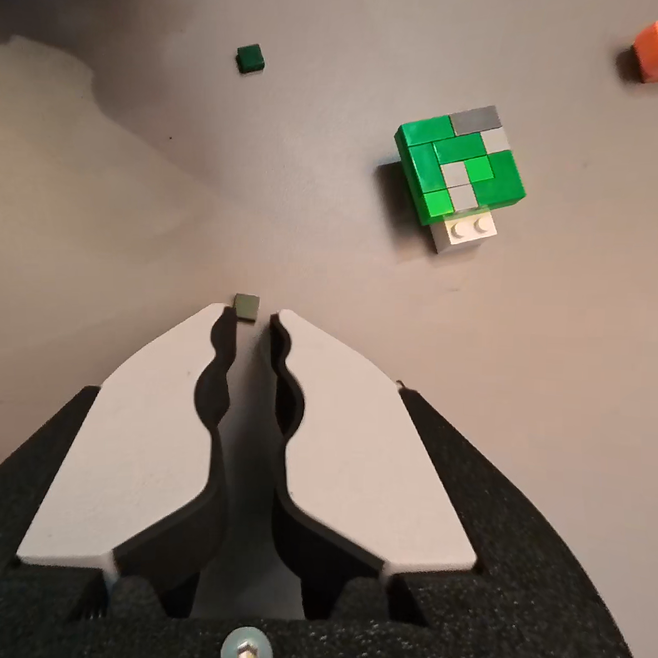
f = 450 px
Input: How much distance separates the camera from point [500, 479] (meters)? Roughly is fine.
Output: 0.08 m
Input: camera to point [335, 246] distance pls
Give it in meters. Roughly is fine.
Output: 0.16 m
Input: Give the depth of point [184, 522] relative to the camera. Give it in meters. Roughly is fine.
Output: 0.06 m
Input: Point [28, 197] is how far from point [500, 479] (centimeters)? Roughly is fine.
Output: 16 cm
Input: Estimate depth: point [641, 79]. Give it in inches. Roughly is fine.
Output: 8 in
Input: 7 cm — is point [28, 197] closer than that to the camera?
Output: no
